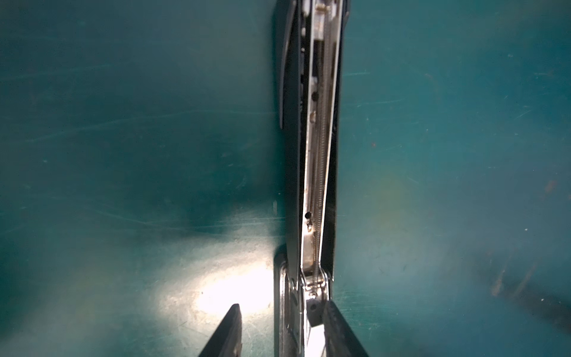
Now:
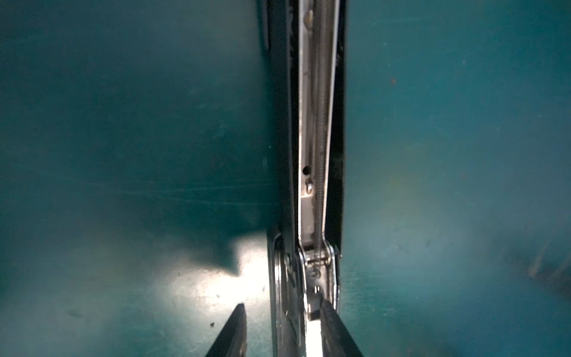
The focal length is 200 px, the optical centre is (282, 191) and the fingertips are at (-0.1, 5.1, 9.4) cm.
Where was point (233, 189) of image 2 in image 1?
[250, 226]
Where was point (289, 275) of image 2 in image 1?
[291, 295]
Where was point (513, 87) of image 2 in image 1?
[466, 147]
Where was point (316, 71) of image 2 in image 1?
[317, 148]
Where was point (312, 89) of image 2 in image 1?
[314, 161]
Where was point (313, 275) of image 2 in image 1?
[311, 295]
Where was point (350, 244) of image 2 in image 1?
[341, 269]
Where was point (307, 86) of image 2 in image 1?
[310, 159]
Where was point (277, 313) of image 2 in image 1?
[280, 326]
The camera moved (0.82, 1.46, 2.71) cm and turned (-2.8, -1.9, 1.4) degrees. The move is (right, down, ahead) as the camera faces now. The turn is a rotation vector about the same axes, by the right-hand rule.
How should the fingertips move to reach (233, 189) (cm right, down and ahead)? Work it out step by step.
Same point in image 1: (250, 226)
Lens distortion: small, but non-square pixels can throw off triangulation
Estimated depth: about 9.5 cm
Right of the camera = (x - centre x) * depth / focal length = (233 - 282) * 9.5 / 200 = -2.3 cm
Down from the camera = (y - centre y) * depth / focal length = (189 - 191) * 9.5 / 200 = -0.1 cm
Offset = (right, down, depth) - fingertips = (-2.3, -0.1, 9.5) - (-0.1, 5.1, 9.4) = (-2.2, -5.2, 0.1) cm
Between the fingers? no
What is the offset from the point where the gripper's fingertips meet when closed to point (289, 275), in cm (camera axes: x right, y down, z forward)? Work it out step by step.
Same point in image 1: (291, 295)
Lens distortion: small
Without the rotation = (291, 295) rotated by (2.8, 1.9, -1.4) degrees = (300, 283)
Parallax in x = 300 - 289 = 11 px
Pixels from centre = 300 - 282 = 18 px
Depth = (focal length * move right - pixels from centre * move ahead) / parallax = (200 * 0.82 - 18 * 2.71) / 11 = (164 - 48.78) / 11 = 115.22 / 11 = 10.5 cm
Right of the camera: about 0.4 cm
Down from the camera: about 4.1 cm
Offset = (right, down, depth) - fingertips = (0.4, 4.1, 10.5) - (-0.1, 5.1, 9.4) = (0.5, -1.0, 1.1) cm
Between the fingers? maybe
